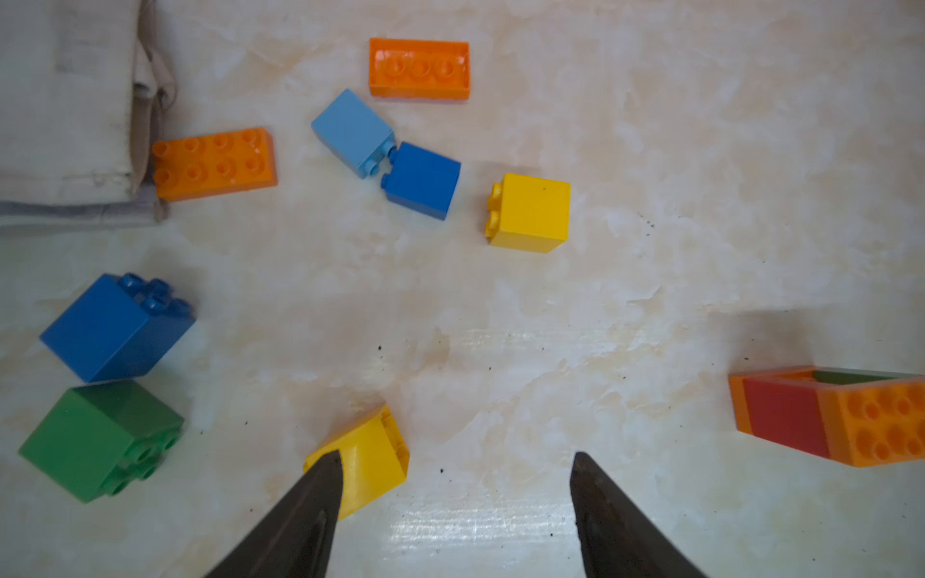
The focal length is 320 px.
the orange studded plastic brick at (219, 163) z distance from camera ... 18.8 centimeters.
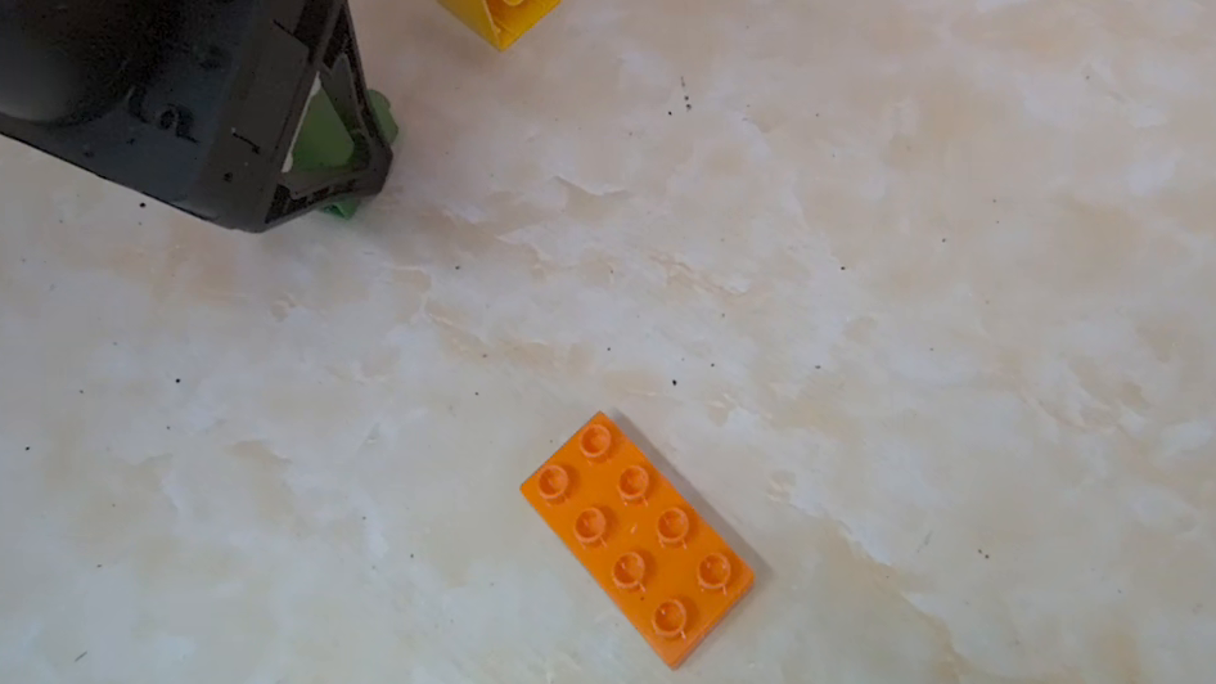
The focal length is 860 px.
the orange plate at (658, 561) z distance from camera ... 23.4 centimeters.
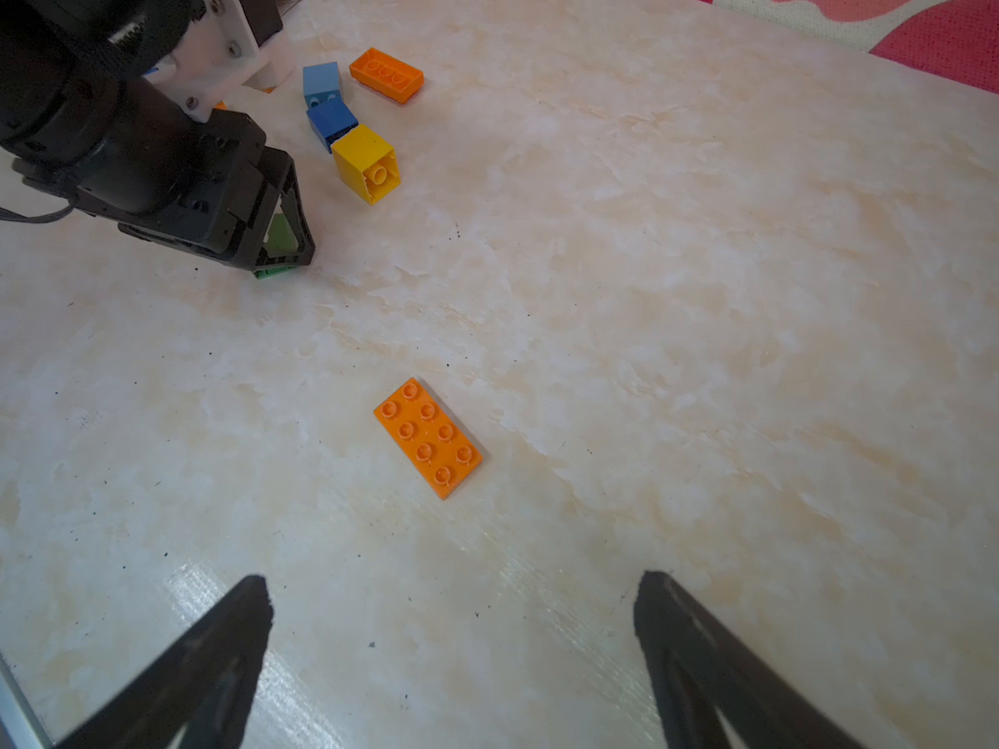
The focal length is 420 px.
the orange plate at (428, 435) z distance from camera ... 24.5 centimeters.
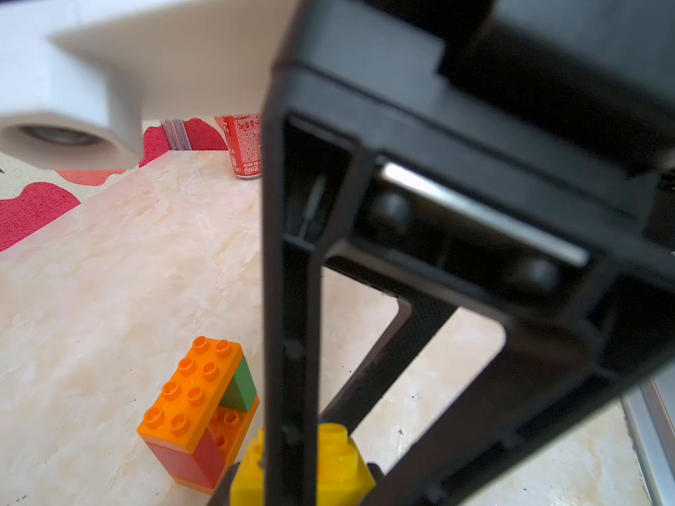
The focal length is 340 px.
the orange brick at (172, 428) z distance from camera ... 17.1 centimeters.
